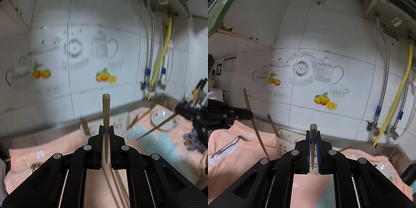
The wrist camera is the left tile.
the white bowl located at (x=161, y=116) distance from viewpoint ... 22 inches
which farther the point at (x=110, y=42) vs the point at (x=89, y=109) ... The point at (x=89, y=109)
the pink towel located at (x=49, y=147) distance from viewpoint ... 13 inches
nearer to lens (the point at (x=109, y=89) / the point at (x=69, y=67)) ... The point at (x=69, y=67)
